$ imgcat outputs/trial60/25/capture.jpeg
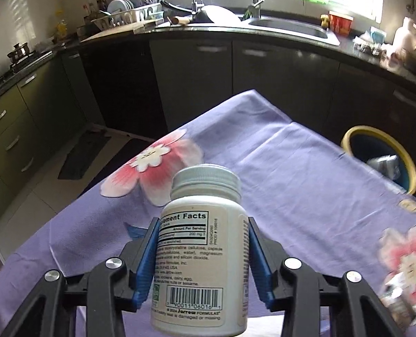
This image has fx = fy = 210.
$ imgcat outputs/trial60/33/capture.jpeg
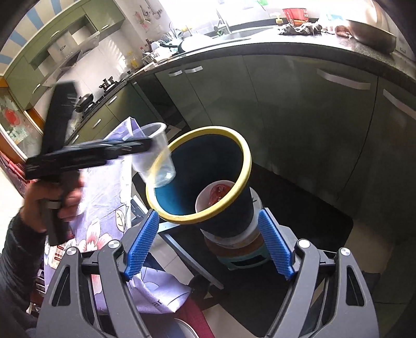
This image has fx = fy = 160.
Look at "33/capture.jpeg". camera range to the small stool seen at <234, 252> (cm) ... 49.5
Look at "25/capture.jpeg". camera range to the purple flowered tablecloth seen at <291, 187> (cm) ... 29.0
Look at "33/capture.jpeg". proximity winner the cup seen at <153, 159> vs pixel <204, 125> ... cup seen at <153, 159>
